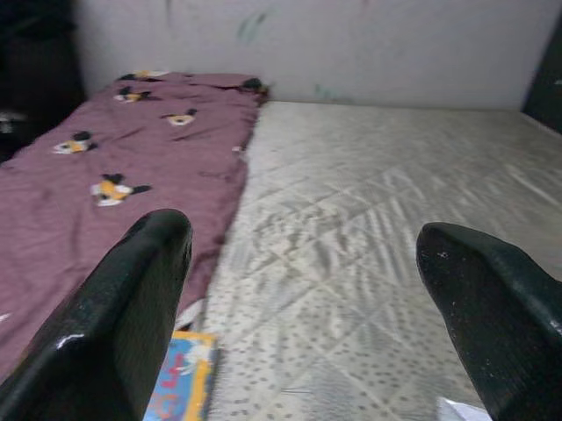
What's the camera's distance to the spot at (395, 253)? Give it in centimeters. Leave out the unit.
68.4

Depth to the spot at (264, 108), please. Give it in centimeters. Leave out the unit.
136.0

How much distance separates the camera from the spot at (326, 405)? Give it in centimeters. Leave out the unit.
43.9

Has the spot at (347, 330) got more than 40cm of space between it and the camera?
yep

